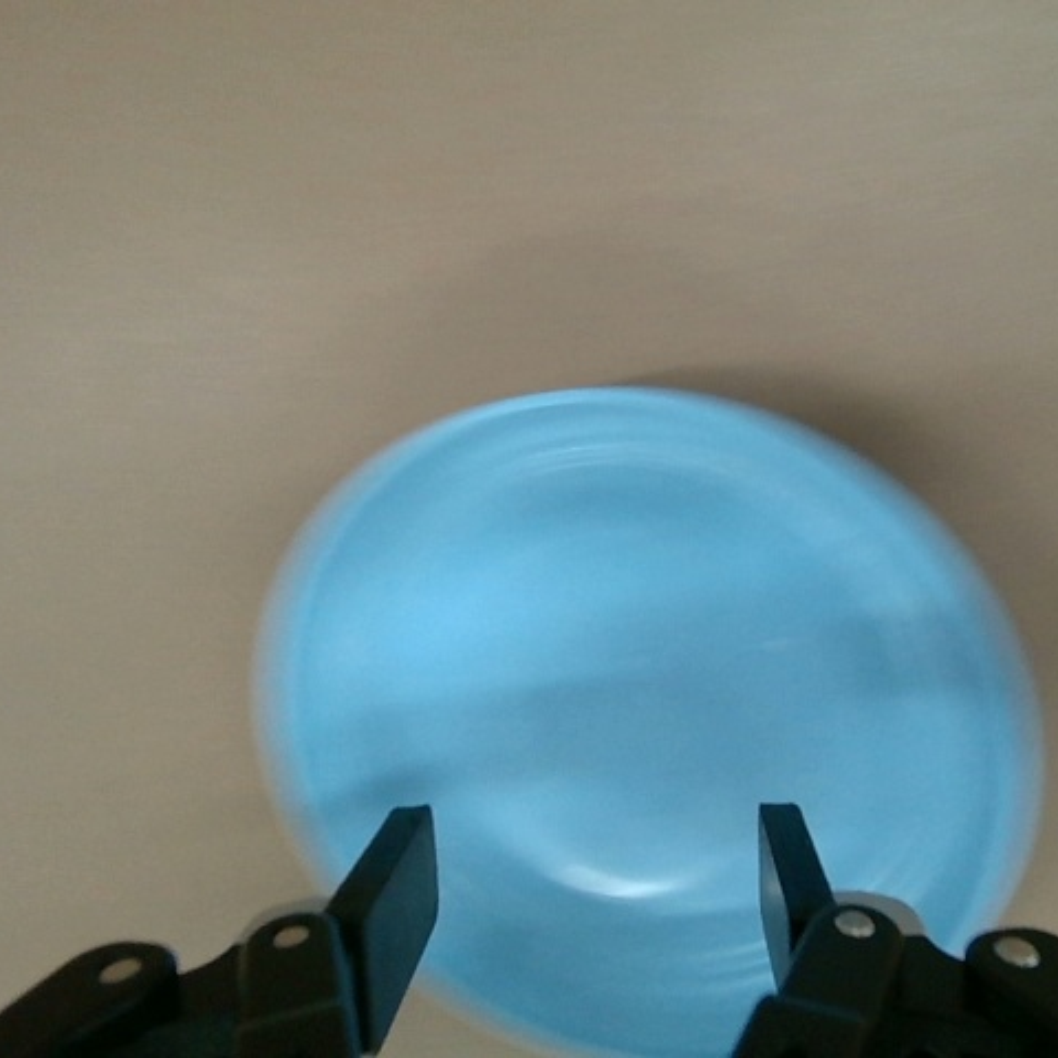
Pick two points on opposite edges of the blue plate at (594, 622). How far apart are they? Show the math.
True size ≈ 20.3 cm
Edge pixels: (312, 858), (971, 565)
Apparent size = sqrt((971 - 312)^2 + (858 - 565)^2) = 721 px
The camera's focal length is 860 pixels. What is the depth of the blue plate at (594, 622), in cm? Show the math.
Depth = focal length * true size / apparent size = 860 * 20.3 / 721 = 24.2 cm
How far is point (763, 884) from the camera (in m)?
0.147
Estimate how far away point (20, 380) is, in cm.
24.8
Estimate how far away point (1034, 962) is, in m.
0.101
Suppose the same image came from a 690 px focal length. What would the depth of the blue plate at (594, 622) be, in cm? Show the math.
Depth = focal length * true size / apparent size = 690 * 20.3 / 721 = 19.4 cm
